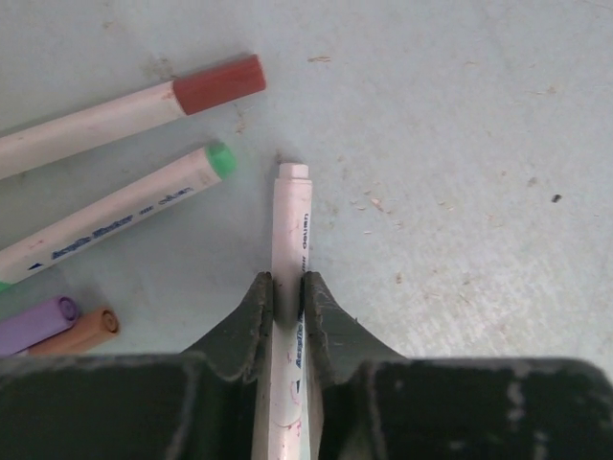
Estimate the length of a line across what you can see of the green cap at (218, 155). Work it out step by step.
True size ~ 1.1 cm
Edge pixels: (212, 145), (230, 173)
Apparent size = sqrt((230 - 212)**2 + (173 - 145)**2) = 33 px
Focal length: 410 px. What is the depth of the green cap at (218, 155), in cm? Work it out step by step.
Distance = focal length * true size / apparent size = 410 * 1.1 / 33 = 13.7 cm
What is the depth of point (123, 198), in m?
0.140
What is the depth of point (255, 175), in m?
0.149
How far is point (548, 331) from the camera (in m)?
0.155
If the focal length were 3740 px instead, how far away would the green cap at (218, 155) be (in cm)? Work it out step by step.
Distance = focal length * true size / apparent size = 3740 * 1.1 / 33 = 124.7 cm
